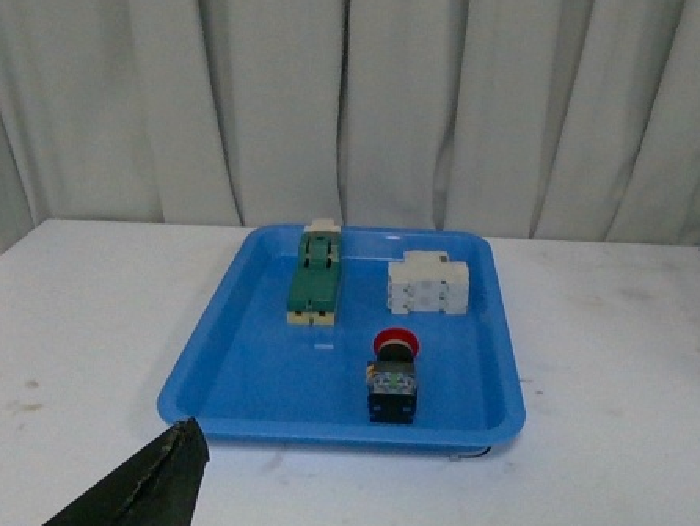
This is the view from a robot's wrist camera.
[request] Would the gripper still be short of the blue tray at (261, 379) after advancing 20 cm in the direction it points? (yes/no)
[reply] Yes.
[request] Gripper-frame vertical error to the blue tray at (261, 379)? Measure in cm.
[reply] Down: 24.9 cm.
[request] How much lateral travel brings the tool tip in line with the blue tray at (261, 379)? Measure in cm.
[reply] Left: 11.6 cm.
